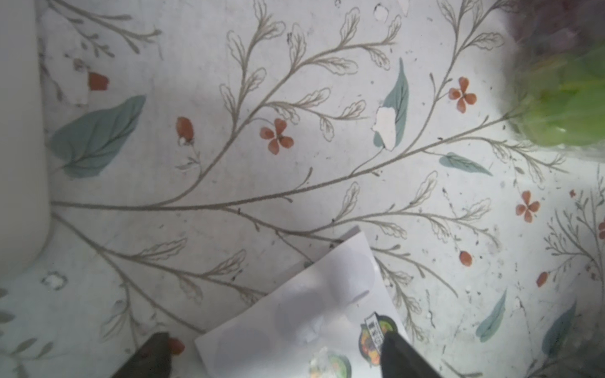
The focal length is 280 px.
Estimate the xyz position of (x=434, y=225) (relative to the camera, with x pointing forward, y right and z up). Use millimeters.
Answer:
(126, 57, -15)

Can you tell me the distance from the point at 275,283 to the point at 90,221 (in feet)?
0.216

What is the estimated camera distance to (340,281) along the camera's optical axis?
113mm

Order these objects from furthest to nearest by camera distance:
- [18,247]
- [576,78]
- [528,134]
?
[528,134]
[576,78]
[18,247]

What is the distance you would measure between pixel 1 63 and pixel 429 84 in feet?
0.494

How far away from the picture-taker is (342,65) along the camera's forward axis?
11.0 centimetres

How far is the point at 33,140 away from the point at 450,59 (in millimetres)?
157

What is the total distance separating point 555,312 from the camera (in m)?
0.150

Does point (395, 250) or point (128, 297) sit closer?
point (128, 297)

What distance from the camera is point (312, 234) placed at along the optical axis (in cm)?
10.9

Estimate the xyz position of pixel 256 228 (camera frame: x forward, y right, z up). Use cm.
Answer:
(10.3, -1.8, -1.4)

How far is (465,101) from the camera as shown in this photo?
0.420 feet

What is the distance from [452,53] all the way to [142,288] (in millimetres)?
150

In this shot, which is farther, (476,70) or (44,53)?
(476,70)

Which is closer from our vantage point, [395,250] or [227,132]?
[227,132]

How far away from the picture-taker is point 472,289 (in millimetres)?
134

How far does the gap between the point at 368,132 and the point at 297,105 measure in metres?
0.031

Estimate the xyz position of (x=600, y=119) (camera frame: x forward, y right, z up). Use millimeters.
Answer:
(102, 99, 22)

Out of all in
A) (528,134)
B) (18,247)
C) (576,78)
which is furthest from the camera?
(528,134)

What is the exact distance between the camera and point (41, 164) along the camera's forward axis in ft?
0.268

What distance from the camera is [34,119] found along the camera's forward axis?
8.1cm

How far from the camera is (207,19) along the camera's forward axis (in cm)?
9.5

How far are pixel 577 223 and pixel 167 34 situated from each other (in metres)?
0.204
